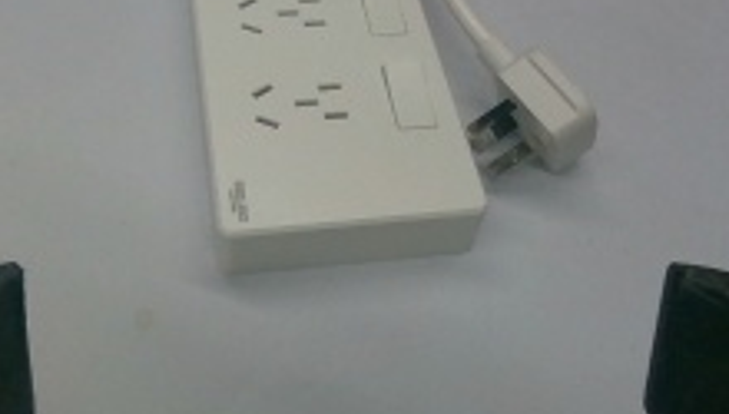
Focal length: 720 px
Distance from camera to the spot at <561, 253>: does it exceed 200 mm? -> yes
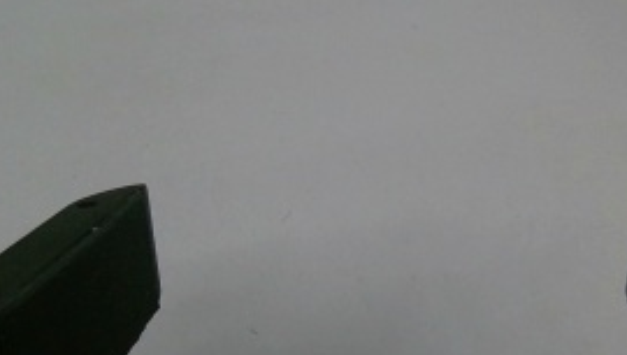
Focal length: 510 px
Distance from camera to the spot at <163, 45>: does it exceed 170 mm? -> yes
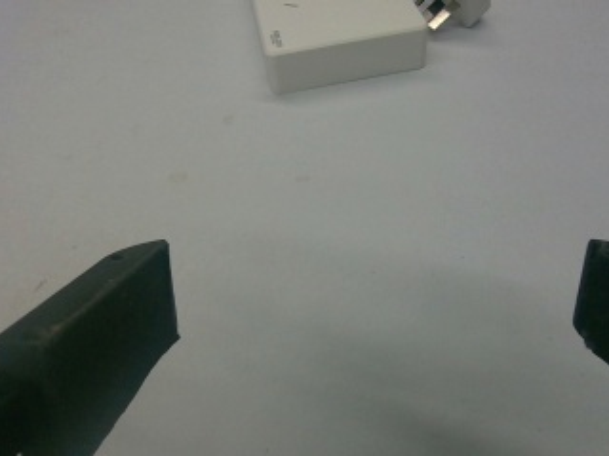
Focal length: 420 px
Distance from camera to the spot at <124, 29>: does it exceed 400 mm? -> no
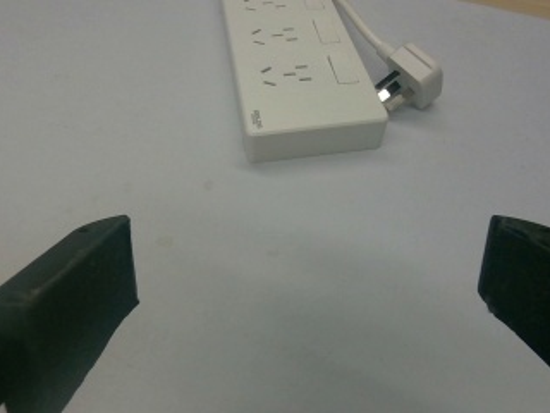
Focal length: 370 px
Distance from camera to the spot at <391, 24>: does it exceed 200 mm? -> yes
